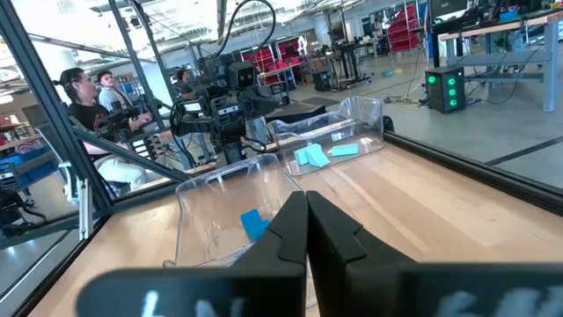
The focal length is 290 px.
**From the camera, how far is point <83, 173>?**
Roughly 688 mm.

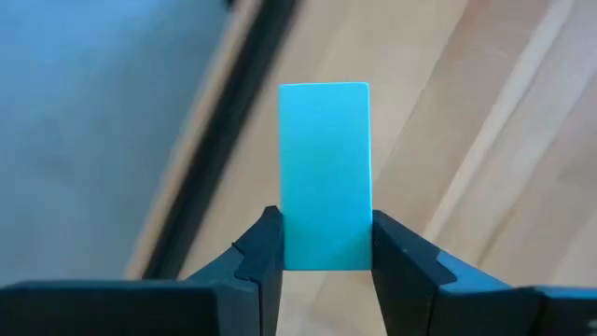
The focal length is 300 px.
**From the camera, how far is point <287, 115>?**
Roughly 93 mm.

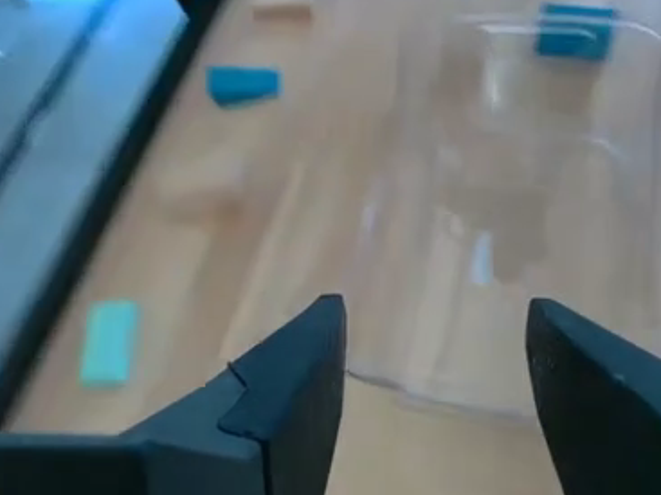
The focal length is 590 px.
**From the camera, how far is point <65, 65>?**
Roughly 2029 mm.

